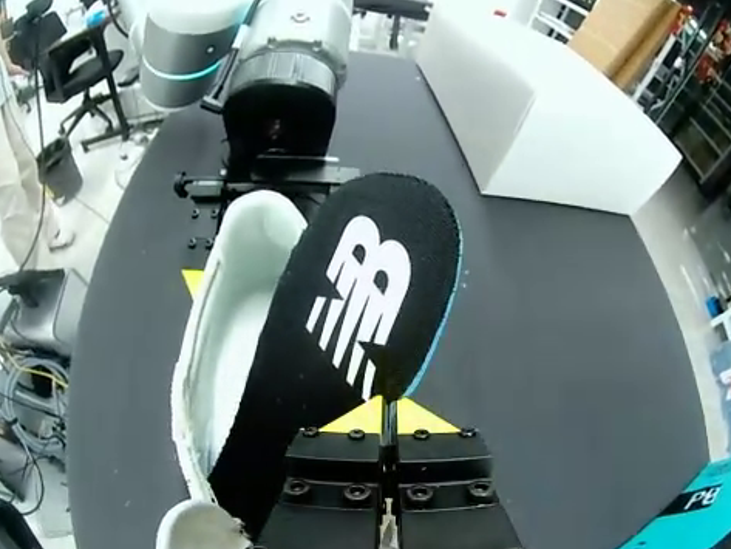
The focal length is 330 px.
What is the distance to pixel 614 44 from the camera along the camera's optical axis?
1.723 m

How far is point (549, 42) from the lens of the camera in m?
0.452

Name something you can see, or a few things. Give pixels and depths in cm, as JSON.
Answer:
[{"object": "thin black foam insole", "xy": [359, 320], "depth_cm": 11.3}]

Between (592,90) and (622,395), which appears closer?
(622,395)

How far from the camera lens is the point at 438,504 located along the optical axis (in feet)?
0.204

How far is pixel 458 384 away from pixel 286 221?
0.172m

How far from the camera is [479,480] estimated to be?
2.68 inches

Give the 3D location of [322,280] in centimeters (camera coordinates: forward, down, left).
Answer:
(11.7, 0.2, 1.6)

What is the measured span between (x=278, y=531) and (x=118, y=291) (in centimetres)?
26.7

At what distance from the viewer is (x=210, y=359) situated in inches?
6.26

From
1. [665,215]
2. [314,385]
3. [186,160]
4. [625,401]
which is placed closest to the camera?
[314,385]

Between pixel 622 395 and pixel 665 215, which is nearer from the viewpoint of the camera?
pixel 622 395

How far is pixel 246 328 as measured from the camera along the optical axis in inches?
6.94

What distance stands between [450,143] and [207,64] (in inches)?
12.14

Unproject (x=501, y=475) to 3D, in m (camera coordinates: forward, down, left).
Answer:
(0.194, 0.150, -0.098)

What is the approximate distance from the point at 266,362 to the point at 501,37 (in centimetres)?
45.5

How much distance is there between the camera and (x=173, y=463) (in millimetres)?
169

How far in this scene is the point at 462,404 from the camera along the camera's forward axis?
0.728ft
